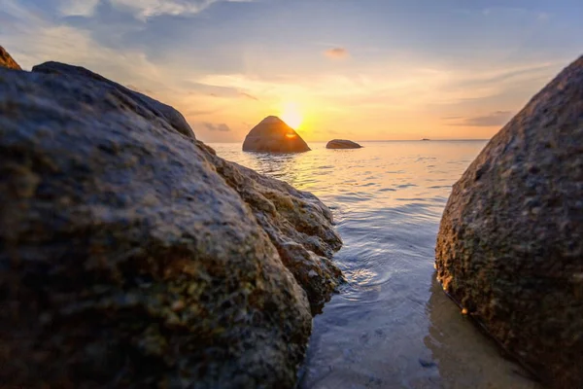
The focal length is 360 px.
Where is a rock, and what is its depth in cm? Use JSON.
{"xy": [133, 95], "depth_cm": 259.9}
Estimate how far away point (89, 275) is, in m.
2.20
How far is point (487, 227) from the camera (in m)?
2.56
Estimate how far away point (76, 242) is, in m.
2.19
